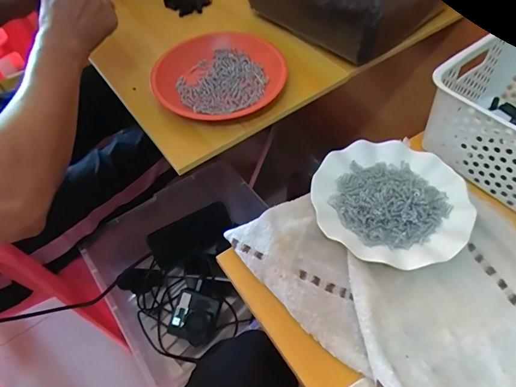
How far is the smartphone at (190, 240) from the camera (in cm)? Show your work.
Edge pixels: (153, 255), (229, 216)
Actual size across the line of sight ≈ 17.1 cm
Size in the image = √((229 - 153)² + (255 - 216)²) = 85 px
Focal length ≈ 370 px
Depth = focal length × actual size / size in the image = 370 × 17.1 / 85 = 74.4 cm
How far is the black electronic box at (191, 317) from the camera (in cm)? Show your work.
Edge pixels: (212, 298), (193, 346)
Actual size across the line of sight ≈ 8.9 cm
Size in the image = √((212 - 193)² + (346 - 298)²) = 52 px
Depth = focal length × actual size / size in the image = 370 × 8.9 / 52 = 63.3 cm
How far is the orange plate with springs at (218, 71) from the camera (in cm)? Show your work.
Edge pixels: (150, 87), (286, 65)
Actual size across the line of sight ≈ 20.2 cm
Size in the image = √((286 - 150)² + (87 - 65)²) = 138 px
Depth = focal length × actual size / size in the image = 370 × 20.2 / 138 = 54.2 cm
